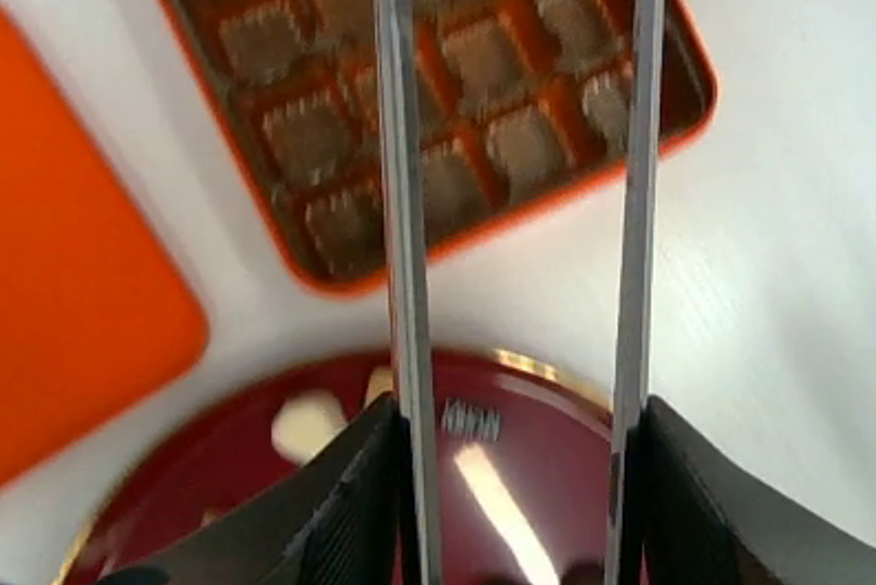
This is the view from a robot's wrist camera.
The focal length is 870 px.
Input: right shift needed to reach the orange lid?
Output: no
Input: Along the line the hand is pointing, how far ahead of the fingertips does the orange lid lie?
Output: 0.153 m
